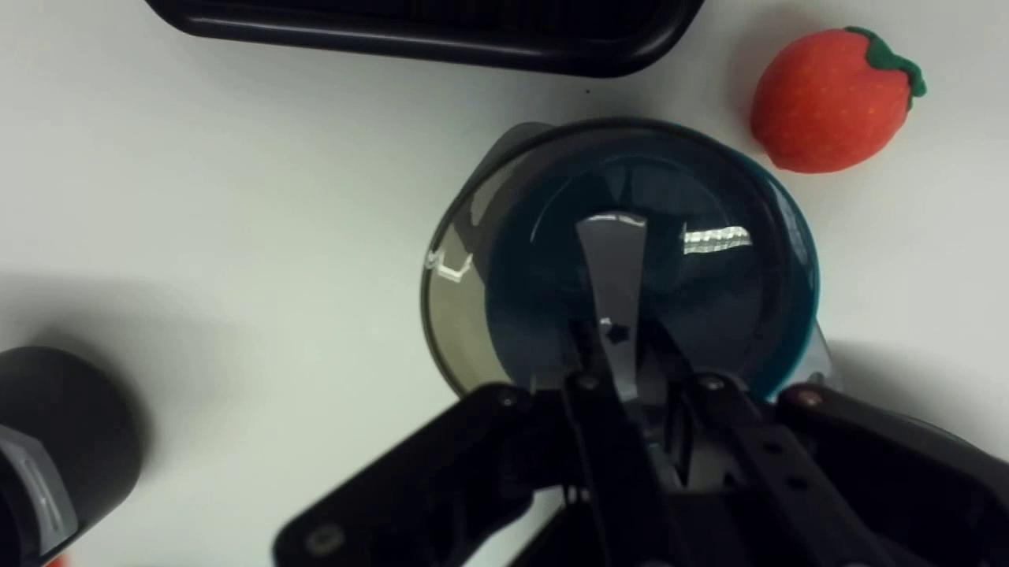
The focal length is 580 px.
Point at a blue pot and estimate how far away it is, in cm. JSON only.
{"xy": [809, 315], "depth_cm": 18.0}
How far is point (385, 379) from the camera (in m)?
0.318
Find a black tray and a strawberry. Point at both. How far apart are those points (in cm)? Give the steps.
Black tray: pixel (426, 42), depth ≈ 24.7 cm
Strawberry: pixel (832, 103), depth ≈ 20.6 cm
Gap in the image plane ≈ 15.5 cm
Depth gap = 24.7 − 20.6 = 4.1 cm
Distance = √(gap in the image plane² + depth gap²) = √(15.5² + 4.1²) = 16.0 cm
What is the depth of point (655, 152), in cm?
16.7
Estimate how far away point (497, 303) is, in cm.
18.5
